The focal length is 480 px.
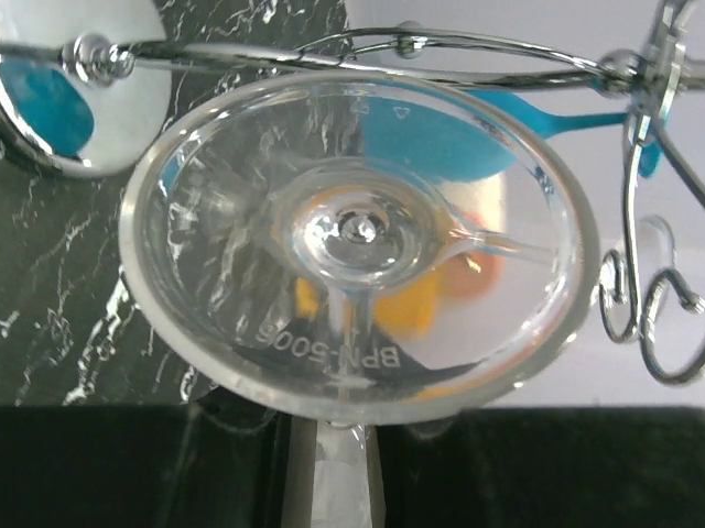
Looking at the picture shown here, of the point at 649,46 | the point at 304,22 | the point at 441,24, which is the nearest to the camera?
the point at 649,46

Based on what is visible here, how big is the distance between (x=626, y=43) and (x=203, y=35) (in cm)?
56.1

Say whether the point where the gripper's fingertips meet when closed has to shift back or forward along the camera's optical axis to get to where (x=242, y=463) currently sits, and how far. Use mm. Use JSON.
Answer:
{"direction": "back", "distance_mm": 103}

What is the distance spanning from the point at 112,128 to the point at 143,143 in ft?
0.10

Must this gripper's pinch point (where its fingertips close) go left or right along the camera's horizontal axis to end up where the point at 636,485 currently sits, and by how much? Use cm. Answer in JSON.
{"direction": "right", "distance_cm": 2.2}

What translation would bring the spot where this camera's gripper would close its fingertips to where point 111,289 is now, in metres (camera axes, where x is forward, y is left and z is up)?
(0.205, 0.177, 0.000)

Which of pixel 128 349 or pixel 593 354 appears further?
pixel 593 354

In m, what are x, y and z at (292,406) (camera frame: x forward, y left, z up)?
(0.078, 0.010, -0.024)

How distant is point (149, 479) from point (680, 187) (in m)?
0.97

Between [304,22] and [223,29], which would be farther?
[304,22]

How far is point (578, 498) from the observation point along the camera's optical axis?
30mm

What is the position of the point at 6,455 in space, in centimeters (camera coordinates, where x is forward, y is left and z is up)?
(3.1, 2.3, -1.3)

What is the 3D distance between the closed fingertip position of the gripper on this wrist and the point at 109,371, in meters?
0.29

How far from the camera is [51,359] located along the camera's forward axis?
31.4 cm

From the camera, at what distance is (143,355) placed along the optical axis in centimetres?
40.0

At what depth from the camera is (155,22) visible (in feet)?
1.08

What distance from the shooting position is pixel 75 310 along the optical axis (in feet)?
1.07

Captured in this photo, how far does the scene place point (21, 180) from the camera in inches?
10.87

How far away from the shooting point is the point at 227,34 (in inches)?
17.09

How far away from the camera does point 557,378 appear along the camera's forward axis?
83.4 cm

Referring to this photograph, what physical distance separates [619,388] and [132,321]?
77.3 cm

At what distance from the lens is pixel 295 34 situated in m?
0.55

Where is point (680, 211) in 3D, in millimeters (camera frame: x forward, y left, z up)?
(842, -580, 93)

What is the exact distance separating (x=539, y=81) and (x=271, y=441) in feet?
0.76

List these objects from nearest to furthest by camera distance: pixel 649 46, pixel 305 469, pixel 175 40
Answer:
1. pixel 305 469
2. pixel 649 46
3. pixel 175 40

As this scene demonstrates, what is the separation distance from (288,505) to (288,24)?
0.56 m

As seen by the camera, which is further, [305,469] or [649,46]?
[649,46]
